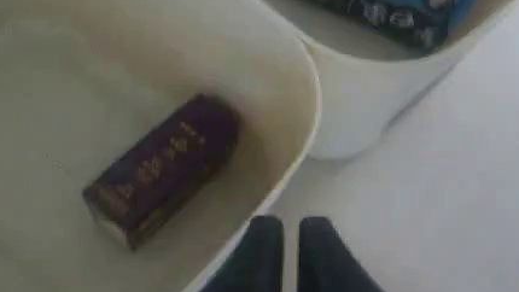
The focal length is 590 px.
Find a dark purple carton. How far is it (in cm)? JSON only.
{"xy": [163, 170], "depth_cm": 32.4}
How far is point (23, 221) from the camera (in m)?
0.35
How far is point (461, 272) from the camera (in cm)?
37.1
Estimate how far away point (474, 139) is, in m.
0.42
